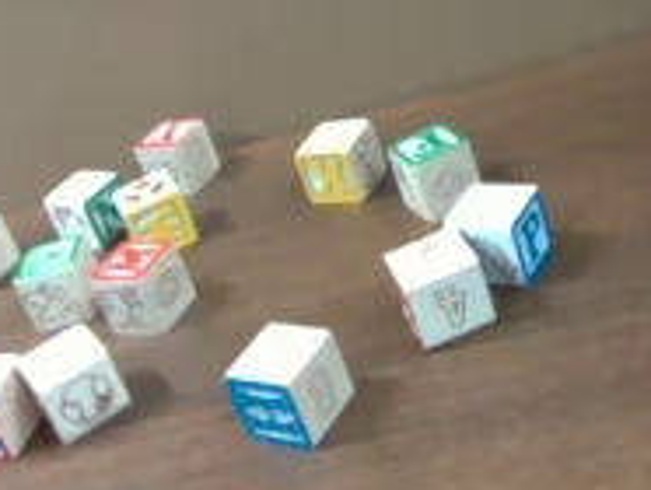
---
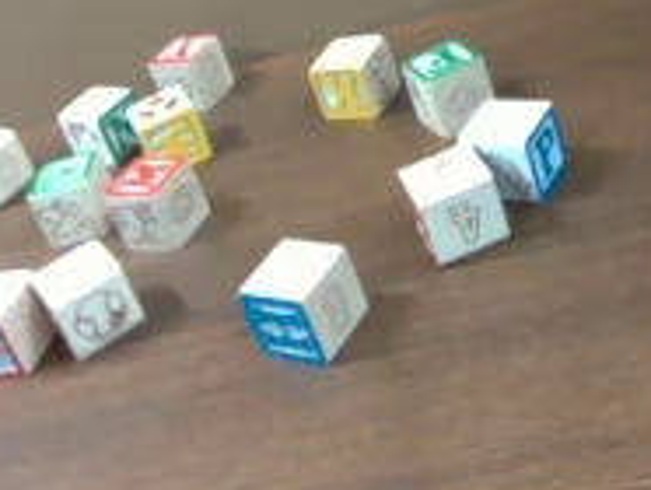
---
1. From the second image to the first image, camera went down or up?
up
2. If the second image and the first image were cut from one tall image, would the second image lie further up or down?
down
